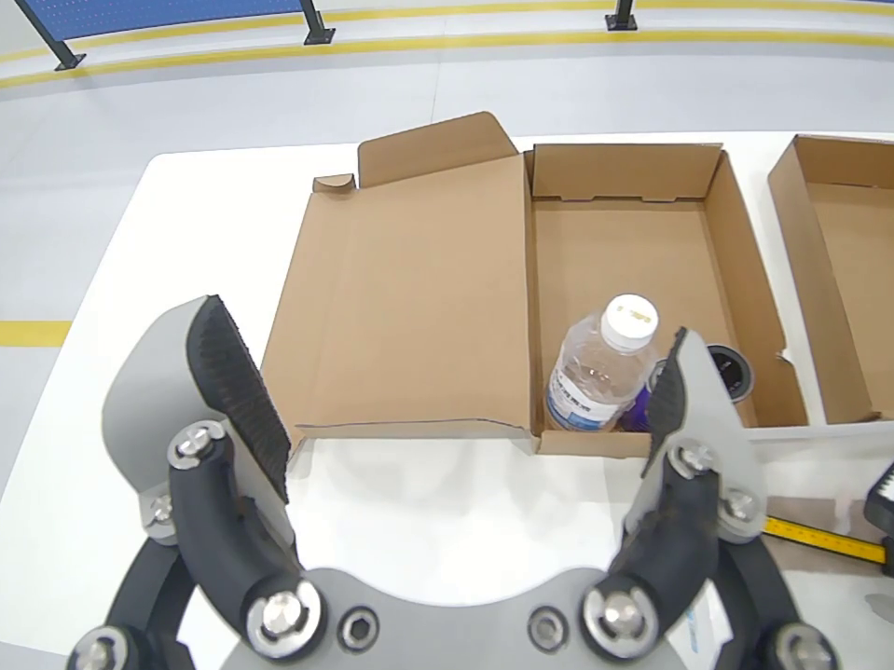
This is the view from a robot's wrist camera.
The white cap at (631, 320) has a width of 3 centimetres.
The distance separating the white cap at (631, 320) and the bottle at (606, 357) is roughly 4 centimetres.
